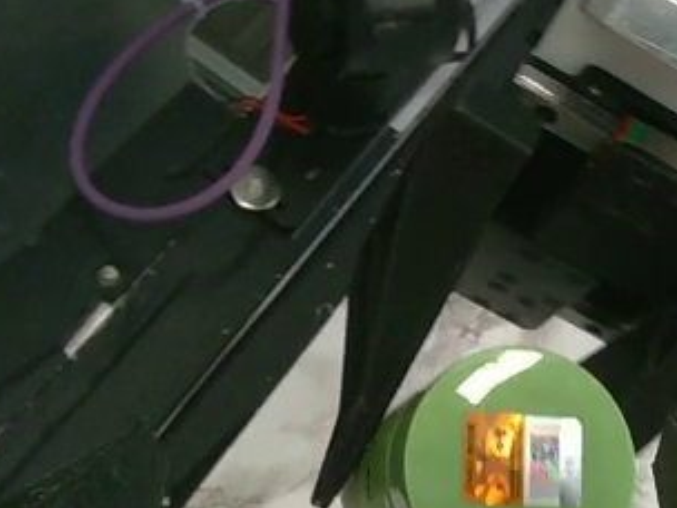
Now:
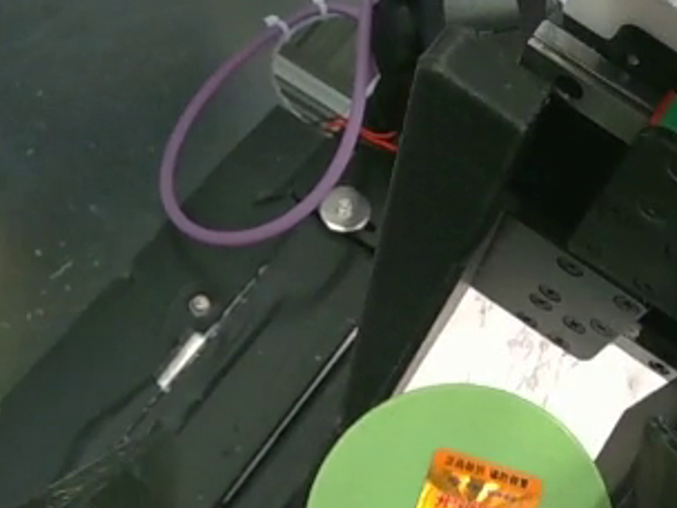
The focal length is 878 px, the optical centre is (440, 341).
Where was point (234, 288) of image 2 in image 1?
[144, 260]
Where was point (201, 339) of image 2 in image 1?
[109, 309]
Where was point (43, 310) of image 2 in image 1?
out of view
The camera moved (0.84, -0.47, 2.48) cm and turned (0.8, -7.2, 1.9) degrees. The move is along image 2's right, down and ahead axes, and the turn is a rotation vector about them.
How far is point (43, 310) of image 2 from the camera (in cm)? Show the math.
Match in image 1: out of view, so can't triangulate
Depth by eye: about 47.2 cm
